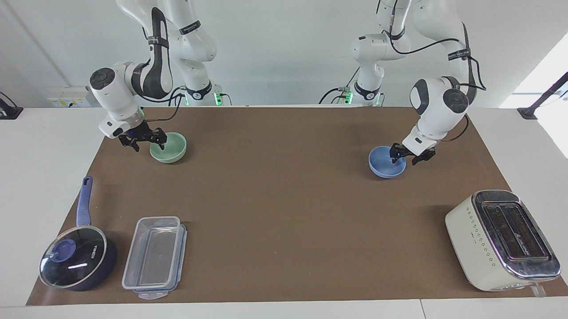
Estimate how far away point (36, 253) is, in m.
0.844
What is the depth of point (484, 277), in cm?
75.2
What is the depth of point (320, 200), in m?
0.977
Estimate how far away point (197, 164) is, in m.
1.058
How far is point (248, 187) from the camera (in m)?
1.000
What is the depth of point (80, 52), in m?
1.655
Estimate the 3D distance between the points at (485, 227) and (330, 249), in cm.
43.8
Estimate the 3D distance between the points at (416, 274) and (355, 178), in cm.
37.0
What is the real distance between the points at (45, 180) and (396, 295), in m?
1.257
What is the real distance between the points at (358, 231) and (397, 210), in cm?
16.7
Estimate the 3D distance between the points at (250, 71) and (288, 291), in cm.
143.4
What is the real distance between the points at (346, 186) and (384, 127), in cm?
36.0
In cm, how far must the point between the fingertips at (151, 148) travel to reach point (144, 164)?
7.1
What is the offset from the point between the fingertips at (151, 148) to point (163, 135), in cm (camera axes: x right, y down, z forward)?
7.3, -4.3, -6.6
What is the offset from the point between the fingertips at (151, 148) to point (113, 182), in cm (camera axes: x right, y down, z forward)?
-12.2, 12.5, -3.5
